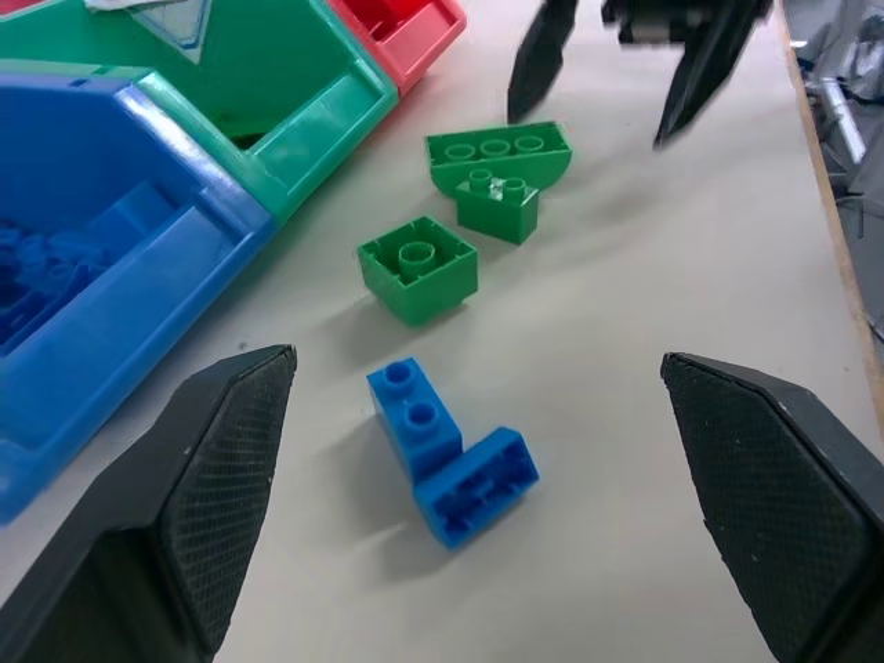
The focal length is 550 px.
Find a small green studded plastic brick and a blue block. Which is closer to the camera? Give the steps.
Small green studded plastic brick: at (421, 270), depth ≈ 19.1 cm
Blue block: at (479, 484), depth ≈ 13.9 cm
Compare the depths: 13.9 < 19.1
Answer: blue block
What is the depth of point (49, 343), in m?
0.145
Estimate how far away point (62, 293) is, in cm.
19.9
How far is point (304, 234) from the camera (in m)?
0.245
